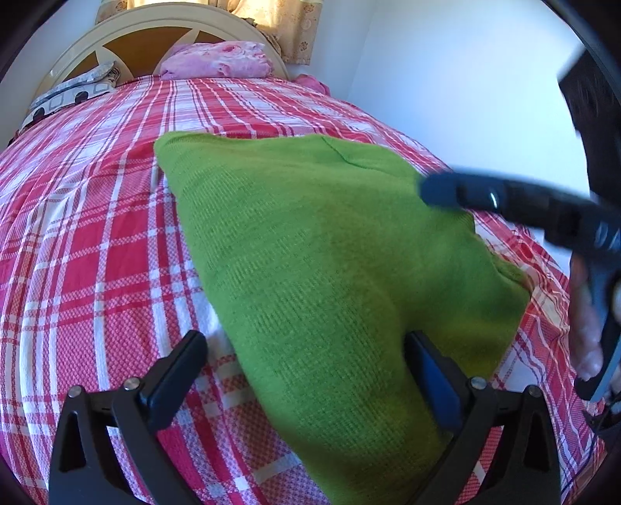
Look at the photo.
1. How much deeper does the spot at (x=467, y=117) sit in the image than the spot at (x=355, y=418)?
About 79.5 cm.
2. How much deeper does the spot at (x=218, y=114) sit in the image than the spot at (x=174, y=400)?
About 26.7 cm.
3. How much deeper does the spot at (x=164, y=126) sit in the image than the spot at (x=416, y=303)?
About 17.3 cm.
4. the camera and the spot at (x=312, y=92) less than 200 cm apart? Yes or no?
Yes.
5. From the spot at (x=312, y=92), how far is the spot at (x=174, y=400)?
About 96.9 cm.
